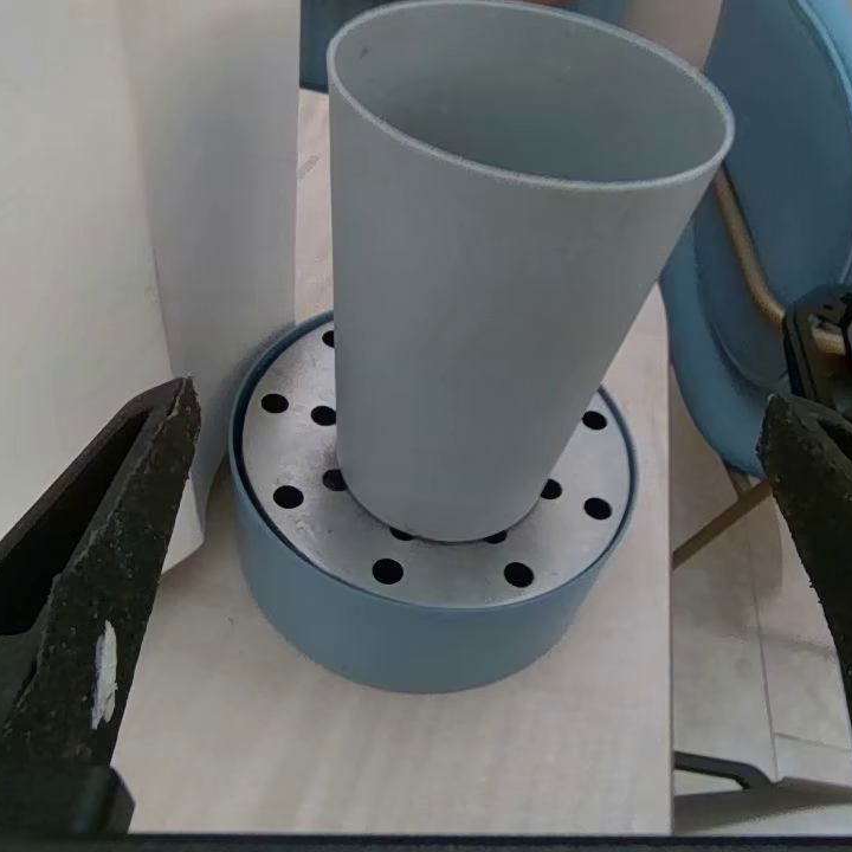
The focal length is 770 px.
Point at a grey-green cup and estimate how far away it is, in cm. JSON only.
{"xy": [533, 134], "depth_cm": 19.0}
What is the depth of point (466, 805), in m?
0.211
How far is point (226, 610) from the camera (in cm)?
23.7
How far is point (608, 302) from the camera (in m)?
0.150
